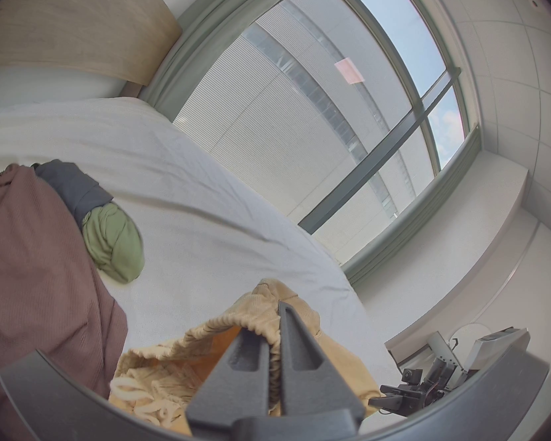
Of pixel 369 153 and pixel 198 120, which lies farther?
pixel 369 153

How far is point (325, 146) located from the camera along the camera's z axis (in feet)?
4.18

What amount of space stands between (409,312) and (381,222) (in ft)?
3.34

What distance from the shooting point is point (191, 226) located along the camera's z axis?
0.41 meters

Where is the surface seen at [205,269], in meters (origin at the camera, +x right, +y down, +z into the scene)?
(-0.153, 0.109, 0.356)

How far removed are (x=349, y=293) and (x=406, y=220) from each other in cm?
112.4

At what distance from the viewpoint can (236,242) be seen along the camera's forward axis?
0.53 m

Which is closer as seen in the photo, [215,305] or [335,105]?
[215,305]

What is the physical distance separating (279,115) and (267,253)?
3.168 ft

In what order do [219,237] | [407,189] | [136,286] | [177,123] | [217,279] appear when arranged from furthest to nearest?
[407,189]
[177,123]
[219,237]
[217,279]
[136,286]

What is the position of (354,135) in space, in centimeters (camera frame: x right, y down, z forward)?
(66.4, -70.5, 127.3)

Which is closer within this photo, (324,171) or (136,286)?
(136,286)

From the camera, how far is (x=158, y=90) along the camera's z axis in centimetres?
70.8

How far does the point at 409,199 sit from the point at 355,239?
81.1 centimetres

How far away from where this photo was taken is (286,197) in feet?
4.73

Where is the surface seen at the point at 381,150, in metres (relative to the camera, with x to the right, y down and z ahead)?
(0.939, -0.614, 1.312)

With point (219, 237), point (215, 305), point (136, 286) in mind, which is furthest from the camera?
point (219, 237)

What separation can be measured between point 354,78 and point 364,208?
1.15m

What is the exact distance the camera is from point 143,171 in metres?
0.39

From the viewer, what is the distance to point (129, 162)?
1.192 feet

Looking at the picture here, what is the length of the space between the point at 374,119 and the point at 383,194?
0.72 m

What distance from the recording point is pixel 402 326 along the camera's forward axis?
53.24 inches

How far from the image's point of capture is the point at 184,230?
0.39 meters
